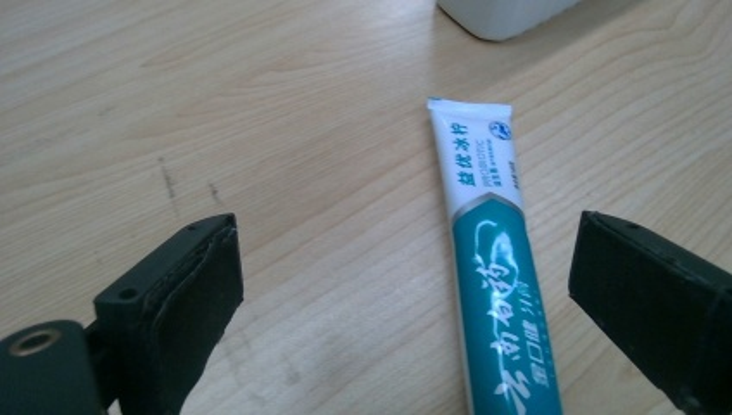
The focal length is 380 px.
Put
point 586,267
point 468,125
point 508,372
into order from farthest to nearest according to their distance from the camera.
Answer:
point 468,125 → point 508,372 → point 586,267

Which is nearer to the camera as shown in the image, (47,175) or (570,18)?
(47,175)

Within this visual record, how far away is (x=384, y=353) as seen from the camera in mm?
155

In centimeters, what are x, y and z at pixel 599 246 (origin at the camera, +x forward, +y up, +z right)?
(8.5, -0.9, 5.4)

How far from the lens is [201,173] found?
0.202 meters

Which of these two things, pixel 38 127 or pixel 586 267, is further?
pixel 38 127

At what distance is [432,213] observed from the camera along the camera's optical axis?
18.2 centimetres

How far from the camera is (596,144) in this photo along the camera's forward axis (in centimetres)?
19.4

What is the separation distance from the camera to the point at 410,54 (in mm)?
233

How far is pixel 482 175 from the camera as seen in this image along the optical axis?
0.173 m

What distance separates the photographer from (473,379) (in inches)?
5.22

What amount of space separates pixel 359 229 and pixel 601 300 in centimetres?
11.2

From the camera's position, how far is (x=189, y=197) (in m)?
0.196

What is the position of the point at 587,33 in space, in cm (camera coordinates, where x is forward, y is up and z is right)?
(23.2, 10.8, 14.0)

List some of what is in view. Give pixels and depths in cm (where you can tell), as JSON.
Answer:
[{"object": "white bin", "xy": [501, 16]}, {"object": "toothpaste tube", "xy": [496, 260], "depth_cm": 14.8}, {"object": "wooden table", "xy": [285, 111], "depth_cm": 21.8}]

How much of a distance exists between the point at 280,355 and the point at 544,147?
16.5 centimetres

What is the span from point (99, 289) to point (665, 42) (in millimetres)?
341

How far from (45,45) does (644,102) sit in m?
0.386
